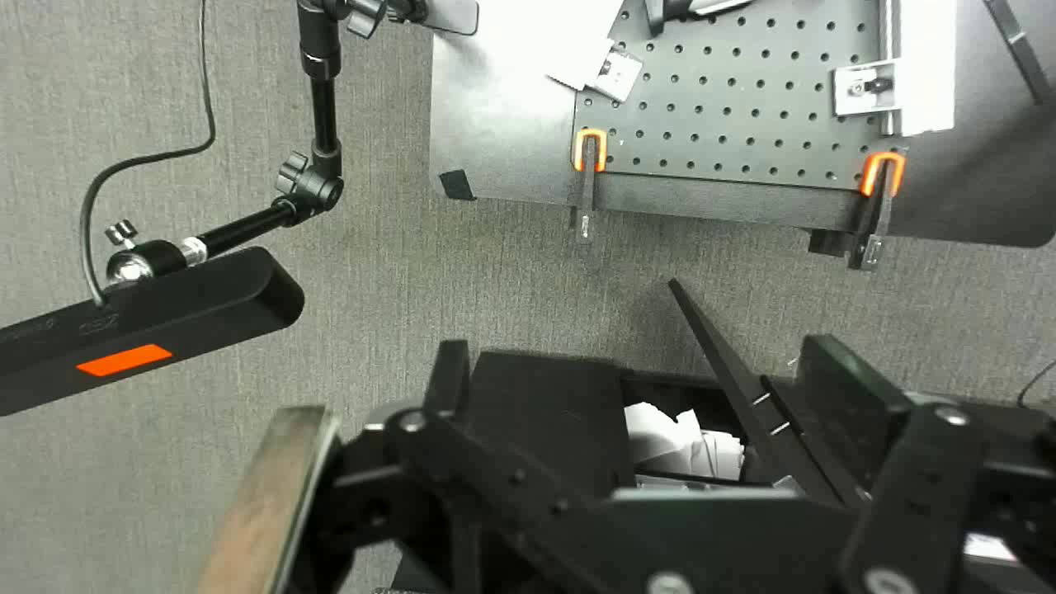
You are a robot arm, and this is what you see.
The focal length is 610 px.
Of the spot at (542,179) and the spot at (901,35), the spot at (542,179) is lower.
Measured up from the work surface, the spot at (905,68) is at 0.032 m.
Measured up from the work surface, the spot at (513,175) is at 0.000 m.
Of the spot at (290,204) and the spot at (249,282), the spot at (290,204) is lower.
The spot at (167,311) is 0.380 m above the work surface.
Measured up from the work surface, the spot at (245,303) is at 0.380 m.
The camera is 0.633 m above the work surface.
